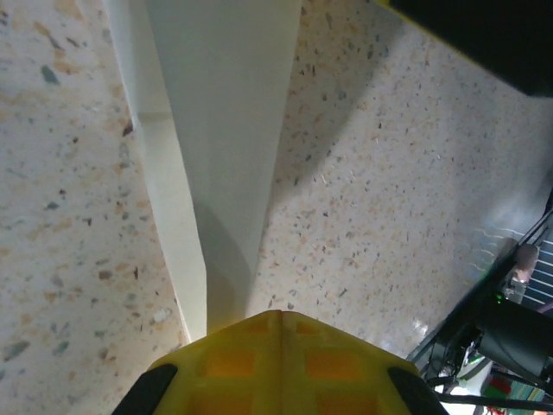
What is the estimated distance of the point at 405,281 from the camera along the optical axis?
0.640ft

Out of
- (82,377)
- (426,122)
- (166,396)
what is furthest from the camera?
(426,122)

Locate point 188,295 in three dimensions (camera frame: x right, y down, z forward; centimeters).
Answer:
(-2.3, 2.4, 9.0)

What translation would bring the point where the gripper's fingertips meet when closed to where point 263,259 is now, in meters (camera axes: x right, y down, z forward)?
(-0.005, -0.018, 0.014)

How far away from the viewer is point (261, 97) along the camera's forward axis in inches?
3.43

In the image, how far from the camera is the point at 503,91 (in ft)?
0.697

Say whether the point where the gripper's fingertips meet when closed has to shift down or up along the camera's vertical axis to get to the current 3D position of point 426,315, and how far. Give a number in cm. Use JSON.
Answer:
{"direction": "down", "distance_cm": 4.4}

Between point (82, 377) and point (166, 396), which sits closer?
point (166, 396)

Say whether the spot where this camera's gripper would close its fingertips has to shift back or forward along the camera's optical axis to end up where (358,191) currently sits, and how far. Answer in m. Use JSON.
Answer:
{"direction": "forward", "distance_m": 0.039}

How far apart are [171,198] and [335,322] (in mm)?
105

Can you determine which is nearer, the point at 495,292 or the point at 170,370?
the point at 170,370

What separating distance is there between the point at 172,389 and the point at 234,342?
18 mm

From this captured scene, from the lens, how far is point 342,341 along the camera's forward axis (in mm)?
73

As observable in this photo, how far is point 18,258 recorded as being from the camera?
0.061 metres

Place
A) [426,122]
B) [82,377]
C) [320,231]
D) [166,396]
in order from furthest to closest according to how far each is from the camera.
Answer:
[426,122] → [320,231] → [82,377] → [166,396]

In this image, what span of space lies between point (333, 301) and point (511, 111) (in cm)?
20.0

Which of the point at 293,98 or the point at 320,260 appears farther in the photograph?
the point at 320,260

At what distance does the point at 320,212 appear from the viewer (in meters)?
0.119

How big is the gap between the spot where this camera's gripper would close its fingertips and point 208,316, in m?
0.021

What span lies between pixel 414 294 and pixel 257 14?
0.189m

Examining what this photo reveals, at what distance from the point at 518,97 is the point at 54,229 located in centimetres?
28.9

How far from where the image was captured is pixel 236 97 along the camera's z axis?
82mm

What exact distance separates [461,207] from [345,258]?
0.426ft

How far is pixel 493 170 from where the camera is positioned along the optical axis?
0.250m

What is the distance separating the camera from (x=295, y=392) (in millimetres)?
57

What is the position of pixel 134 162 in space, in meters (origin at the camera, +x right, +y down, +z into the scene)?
(-0.030, -0.009, 0.070)

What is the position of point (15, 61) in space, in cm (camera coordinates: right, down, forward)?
(-4.1, -2.3, 5.3)
